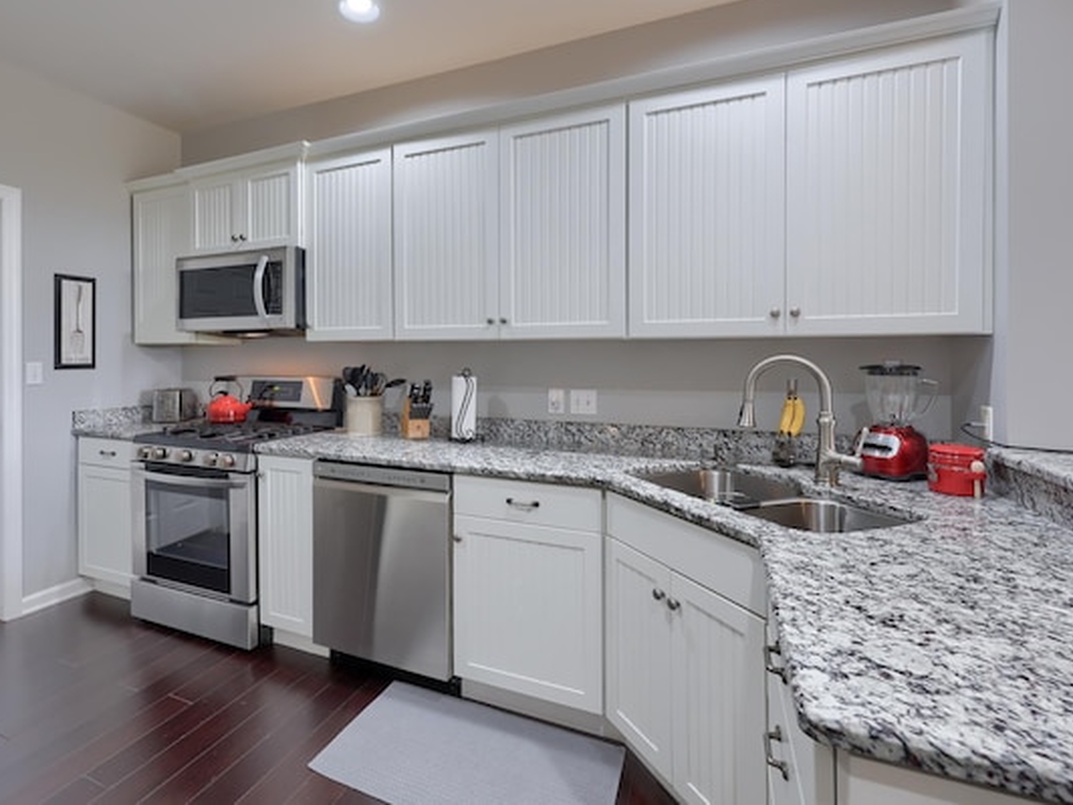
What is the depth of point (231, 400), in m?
3.209
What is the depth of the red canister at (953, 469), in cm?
163.8
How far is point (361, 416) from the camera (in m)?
2.926
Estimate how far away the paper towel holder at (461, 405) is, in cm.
263.9
